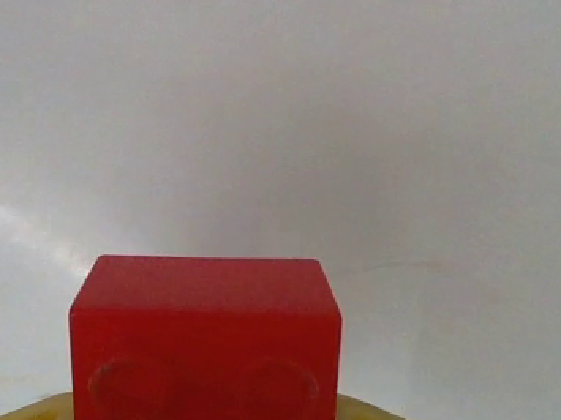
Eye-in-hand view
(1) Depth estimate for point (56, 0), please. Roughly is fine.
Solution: 5 inches.
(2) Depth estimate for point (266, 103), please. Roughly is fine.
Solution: 6 inches.
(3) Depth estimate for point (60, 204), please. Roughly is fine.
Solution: 6 inches.
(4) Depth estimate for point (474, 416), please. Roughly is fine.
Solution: 6 inches.
